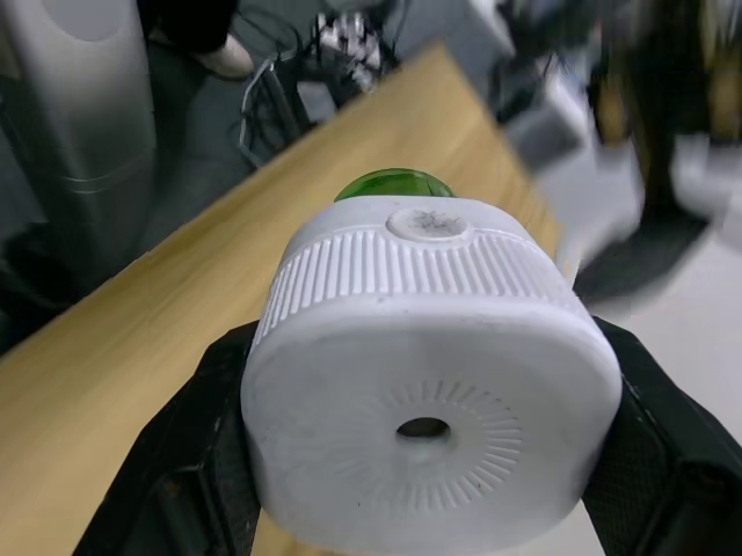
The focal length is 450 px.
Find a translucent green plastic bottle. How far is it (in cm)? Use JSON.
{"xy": [415, 184], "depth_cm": 10.9}
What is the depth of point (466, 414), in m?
0.066
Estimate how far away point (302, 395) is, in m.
0.062
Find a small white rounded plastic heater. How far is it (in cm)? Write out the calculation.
Pixel: (431, 382)
Edges: (246, 370), (621, 383)
Size in the image = √((621 − 246)² + (383 − 370)²) = 375 px
Physical size ≈ 5.3 cm
Distance from the camera = focal length × physical size ÷ size in the image = 450 × 5.3 ÷ 375 = 6.4 cm
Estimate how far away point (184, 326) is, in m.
0.238
